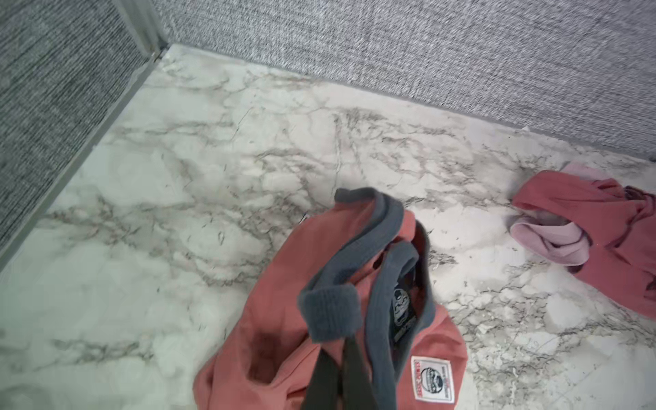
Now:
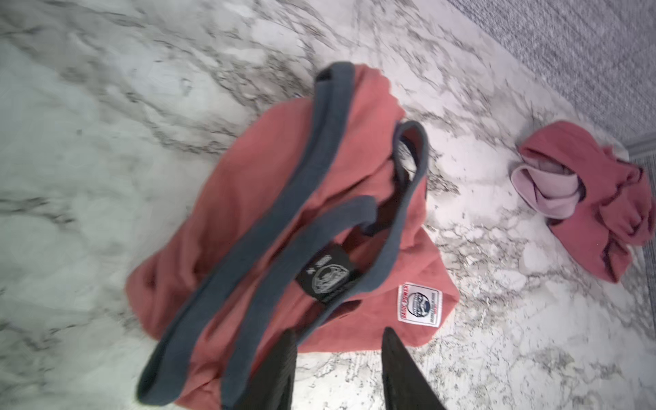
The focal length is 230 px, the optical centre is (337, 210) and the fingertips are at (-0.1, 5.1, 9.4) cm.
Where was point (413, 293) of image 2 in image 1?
[425, 369]
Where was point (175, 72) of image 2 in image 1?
[214, 230]
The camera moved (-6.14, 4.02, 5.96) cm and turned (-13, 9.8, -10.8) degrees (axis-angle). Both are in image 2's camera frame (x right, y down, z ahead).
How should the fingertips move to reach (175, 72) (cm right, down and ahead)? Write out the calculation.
Same point in image 1: (214, 230)
Lens distortion: small, but non-square pixels can throw off triangulation
Depth ≈ 20.7 cm
Right of the camera ≈ -14.6 cm
Down from the camera ≈ -11.6 cm
Offset = (right, down, depth) − fingertips = (-14.6, -11.6, 20.7) − (-0.1, 5.1, 9.4) = (-14.5, -16.7, 11.3) cm
Between the fingers? no
